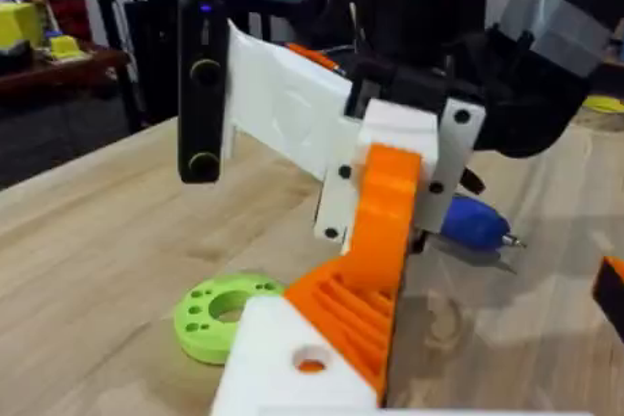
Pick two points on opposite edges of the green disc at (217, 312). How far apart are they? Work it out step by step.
True span ≈ 8.3 cm
Edges: (185, 351), (250, 274)
Span in pixels = √((250 − 185)² + (351 − 274)²) = 101 px
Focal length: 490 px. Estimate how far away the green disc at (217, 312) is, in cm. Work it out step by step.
Depth = focal length × true span / span in pixels = 490 × 8.3 / 101 = 40.3 cm
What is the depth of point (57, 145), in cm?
265.6
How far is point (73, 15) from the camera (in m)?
3.085
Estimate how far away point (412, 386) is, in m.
0.350
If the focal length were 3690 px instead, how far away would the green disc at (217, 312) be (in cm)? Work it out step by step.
Depth = focal length × true span / span in pixels = 3690 × 8.3 / 101 = 303.2 cm
